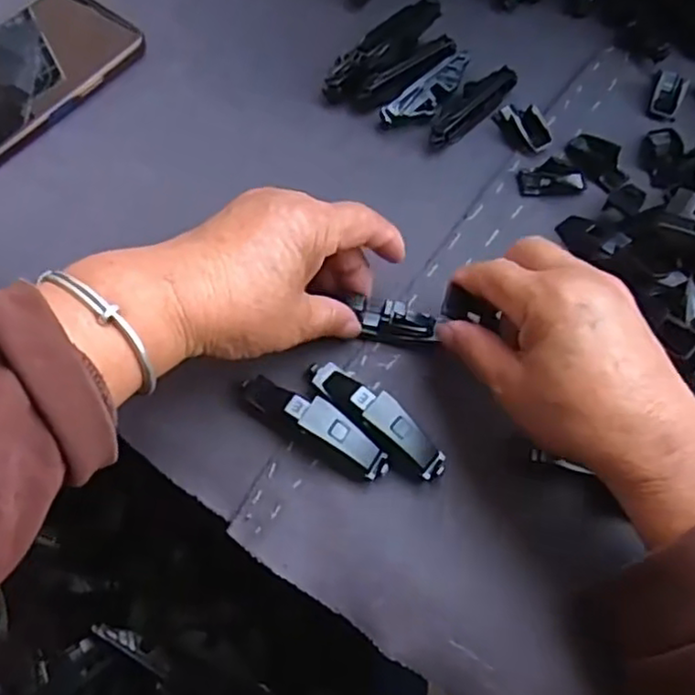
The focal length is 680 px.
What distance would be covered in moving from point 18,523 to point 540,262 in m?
0.234

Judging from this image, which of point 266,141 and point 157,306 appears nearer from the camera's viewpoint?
point 157,306

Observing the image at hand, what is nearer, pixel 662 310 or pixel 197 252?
pixel 197 252

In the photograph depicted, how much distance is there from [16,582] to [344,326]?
0.383 meters

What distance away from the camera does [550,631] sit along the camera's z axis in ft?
1.016

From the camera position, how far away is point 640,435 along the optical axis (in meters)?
0.266

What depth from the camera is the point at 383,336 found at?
0.361 metres

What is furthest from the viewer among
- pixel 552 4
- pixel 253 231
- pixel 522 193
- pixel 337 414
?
pixel 552 4

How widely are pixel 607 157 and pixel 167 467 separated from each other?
0.319 metres

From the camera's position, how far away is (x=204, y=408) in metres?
0.343

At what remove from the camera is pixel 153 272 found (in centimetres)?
27.0

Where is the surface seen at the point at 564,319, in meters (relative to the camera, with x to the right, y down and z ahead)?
(0.089, -0.011, 0.277)

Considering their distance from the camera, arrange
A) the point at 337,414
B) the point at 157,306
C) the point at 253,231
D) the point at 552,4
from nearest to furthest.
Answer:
1. the point at 157,306
2. the point at 253,231
3. the point at 337,414
4. the point at 552,4

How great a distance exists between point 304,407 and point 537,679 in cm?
16.1

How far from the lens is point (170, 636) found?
1.611 ft

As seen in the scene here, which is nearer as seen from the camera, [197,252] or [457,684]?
[197,252]

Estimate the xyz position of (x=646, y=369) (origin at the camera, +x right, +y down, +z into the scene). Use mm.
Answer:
(121, 9, 276)

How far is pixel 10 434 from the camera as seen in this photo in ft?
0.737

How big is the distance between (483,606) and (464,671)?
0.030 metres

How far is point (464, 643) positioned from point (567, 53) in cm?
38.3

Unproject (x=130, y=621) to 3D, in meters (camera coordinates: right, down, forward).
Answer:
(-0.165, 0.208, 0.517)

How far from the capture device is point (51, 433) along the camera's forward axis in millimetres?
237

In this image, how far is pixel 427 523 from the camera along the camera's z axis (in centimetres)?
32.7
